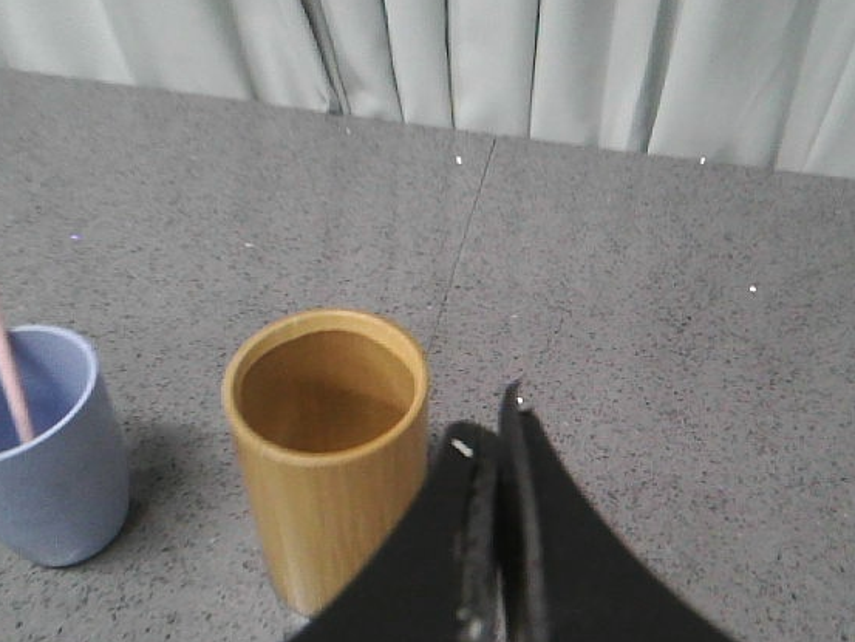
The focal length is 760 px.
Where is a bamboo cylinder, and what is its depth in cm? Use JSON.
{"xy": [325, 387], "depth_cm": 35.5}
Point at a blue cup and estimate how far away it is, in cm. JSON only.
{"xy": [57, 484], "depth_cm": 33.0}
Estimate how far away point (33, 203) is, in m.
0.600
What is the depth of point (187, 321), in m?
0.513
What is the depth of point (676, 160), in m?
0.688
